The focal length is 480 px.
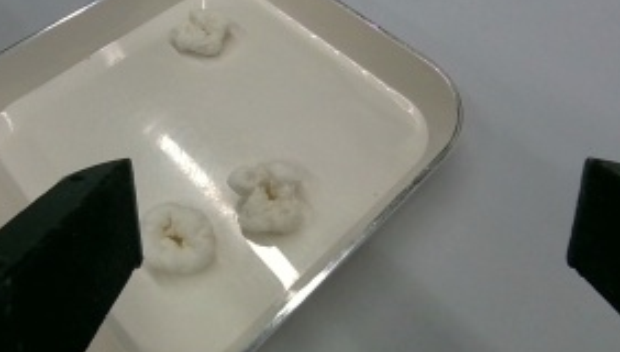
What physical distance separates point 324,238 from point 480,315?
0.054m

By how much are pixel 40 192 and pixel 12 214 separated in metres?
0.011

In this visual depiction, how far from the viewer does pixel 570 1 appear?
22.1cm

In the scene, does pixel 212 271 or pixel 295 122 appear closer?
pixel 212 271

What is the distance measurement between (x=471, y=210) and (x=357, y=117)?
0.054 m

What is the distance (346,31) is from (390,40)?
0.070 feet

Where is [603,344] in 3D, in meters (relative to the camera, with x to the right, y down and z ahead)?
(0.088, 0.050, 0.146)

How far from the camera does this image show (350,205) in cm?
16.6

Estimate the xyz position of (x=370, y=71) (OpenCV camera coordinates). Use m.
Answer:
(0.025, -0.043, 0.195)

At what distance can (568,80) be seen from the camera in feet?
0.646

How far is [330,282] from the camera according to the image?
0.156 m

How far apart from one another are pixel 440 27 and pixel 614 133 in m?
0.083

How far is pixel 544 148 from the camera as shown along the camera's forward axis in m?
0.181

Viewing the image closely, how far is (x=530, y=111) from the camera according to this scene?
190 mm

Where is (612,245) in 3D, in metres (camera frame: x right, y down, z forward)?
(0.053, 0.012, 0.084)

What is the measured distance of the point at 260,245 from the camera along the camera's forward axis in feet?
0.522

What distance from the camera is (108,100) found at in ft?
0.627

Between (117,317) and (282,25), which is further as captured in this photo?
(282,25)

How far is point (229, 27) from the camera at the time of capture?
0.691 ft

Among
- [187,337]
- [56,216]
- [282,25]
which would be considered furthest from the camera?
[282,25]

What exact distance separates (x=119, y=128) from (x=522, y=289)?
0.154 meters

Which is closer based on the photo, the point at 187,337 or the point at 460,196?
the point at 187,337

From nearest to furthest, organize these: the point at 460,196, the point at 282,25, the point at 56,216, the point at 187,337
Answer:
the point at 56,216, the point at 187,337, the point at 460,196, the point at 282,25
